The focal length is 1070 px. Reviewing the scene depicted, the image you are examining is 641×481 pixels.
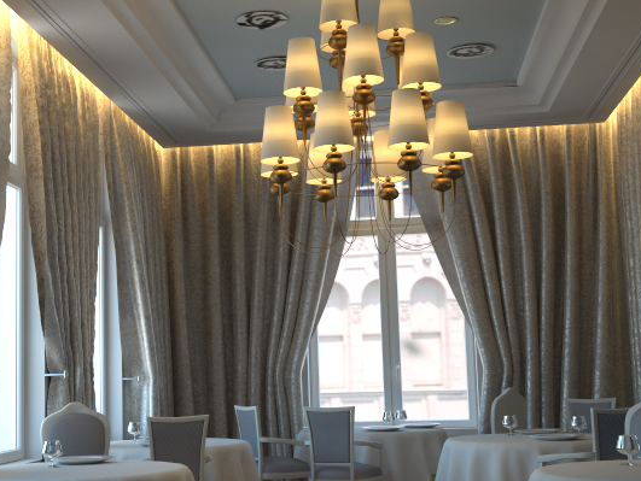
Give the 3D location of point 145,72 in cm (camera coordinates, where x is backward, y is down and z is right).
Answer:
(-931, -147, -154)

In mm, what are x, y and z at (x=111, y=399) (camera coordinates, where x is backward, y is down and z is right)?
(-10926, 1647, -2156)

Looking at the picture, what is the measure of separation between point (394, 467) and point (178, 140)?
4397 mm

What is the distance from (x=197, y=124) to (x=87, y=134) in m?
1.94

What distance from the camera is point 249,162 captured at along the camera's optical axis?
12.5m

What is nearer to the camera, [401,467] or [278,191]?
[278,191]

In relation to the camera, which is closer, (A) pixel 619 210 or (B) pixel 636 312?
(B) pixel 636 312

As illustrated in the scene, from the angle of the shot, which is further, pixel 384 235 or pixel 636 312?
pixel 384 235

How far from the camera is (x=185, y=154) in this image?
1246 centimetres

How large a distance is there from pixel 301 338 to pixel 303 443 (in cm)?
171

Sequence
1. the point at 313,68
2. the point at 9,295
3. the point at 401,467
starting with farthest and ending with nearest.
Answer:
the point at 401,467, the point at 9,295, the point at 313,68

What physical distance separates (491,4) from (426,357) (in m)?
10.7

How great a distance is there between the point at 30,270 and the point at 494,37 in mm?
4531

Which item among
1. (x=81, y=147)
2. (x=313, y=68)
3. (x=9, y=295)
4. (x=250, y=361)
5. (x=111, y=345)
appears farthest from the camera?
(x=250, y=361)

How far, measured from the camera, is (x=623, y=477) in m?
5.51

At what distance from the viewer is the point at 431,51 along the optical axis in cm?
702

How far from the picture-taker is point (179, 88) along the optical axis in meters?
10.0

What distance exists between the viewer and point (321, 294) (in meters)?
12.2

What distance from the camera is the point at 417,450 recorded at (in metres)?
10.2

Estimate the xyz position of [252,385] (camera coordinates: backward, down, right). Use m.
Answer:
(-11.83, 1.60, -0.75)

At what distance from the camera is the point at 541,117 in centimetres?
1165

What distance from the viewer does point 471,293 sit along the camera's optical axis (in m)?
11.8

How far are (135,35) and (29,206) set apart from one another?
1.60m
